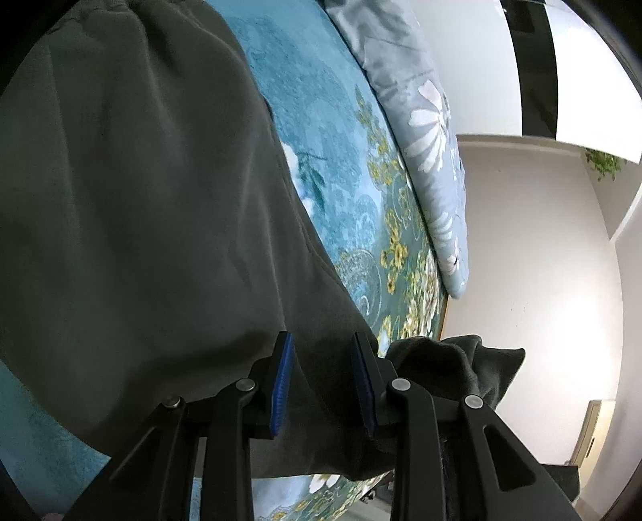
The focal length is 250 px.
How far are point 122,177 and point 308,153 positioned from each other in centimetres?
16.9

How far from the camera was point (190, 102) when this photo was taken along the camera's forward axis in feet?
0.264

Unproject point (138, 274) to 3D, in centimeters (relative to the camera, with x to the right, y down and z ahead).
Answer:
(-7.4, 0.0, 8.1)

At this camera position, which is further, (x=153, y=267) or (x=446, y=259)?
(x=446, y=259)

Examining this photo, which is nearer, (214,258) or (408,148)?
(214,258)

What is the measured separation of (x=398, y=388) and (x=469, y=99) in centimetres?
176.3

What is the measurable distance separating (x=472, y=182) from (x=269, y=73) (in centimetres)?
306.7

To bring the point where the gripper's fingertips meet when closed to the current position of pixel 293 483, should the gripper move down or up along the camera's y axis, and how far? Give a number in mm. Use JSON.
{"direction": "down", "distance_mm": 217}

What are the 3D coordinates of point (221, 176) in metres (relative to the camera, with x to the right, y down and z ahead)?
(-0.046, -0.046, 0.103)

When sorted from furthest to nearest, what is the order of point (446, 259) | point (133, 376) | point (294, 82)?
1. point (446, 259)
2. point (294, 82)
3. point (133, 376)

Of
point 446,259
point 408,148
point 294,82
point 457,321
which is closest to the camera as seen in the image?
point 294,82

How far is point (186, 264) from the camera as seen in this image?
9.8 cm

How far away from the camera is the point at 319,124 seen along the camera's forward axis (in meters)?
0.211

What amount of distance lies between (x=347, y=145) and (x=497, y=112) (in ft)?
5.398

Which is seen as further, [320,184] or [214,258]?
[320,184]

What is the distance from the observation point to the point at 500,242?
1.964 m

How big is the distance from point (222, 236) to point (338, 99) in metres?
0.232

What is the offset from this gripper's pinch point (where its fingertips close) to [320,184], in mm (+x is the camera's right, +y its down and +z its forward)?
(1, -120, 91)

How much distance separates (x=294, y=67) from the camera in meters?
0.171

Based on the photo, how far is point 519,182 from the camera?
2.041 meters

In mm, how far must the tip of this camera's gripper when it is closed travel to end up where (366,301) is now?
202

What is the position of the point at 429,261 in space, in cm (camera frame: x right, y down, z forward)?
(30.6, -3.9, 64.1)

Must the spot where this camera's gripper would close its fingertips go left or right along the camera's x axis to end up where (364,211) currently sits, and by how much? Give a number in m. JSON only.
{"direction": "right", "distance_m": 0.056}

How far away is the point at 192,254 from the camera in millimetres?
99

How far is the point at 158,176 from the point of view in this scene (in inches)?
3.07

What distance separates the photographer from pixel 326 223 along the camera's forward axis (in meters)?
0.234

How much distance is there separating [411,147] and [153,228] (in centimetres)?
42.7
